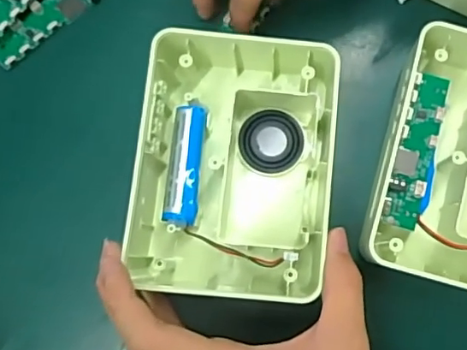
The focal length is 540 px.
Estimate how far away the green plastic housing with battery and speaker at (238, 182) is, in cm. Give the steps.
Endpoints: (246, 34), (218, 297)
Actual size ≈ 15.3 cm
Apparent size = sqrt((246 - 218)^2 + (297 - 34)^2) = 264 px
Distance from the camera = focal length * actual size / apparent size = 540 * 15.3 / 264 = 31.3 cm
